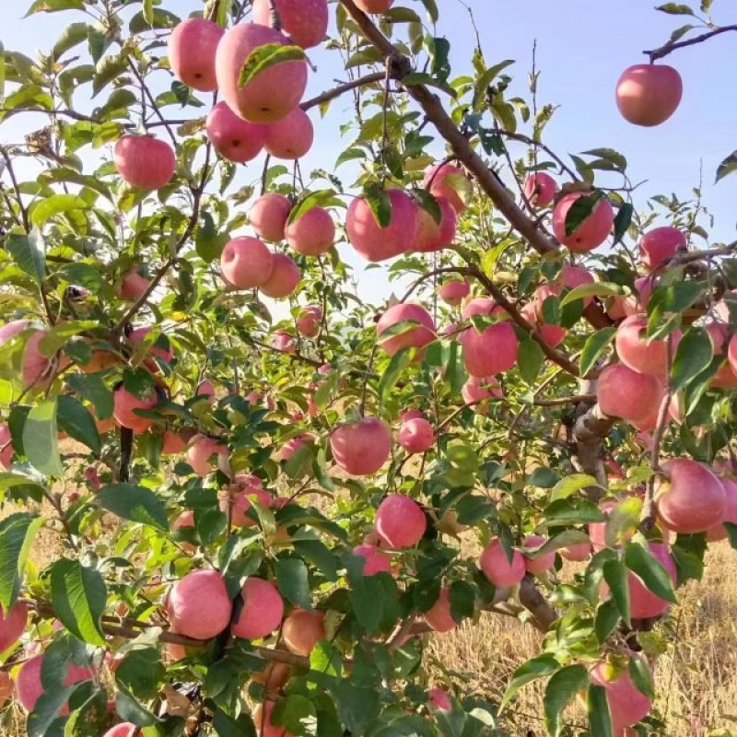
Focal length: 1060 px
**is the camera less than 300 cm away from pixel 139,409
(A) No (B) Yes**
(B)

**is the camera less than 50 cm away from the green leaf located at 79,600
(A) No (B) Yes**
(A)

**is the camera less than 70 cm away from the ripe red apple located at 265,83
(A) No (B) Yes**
(A)

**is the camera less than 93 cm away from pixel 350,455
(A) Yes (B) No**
(B)

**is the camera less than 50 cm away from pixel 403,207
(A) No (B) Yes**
(A)

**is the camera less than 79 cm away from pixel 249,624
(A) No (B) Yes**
(A)

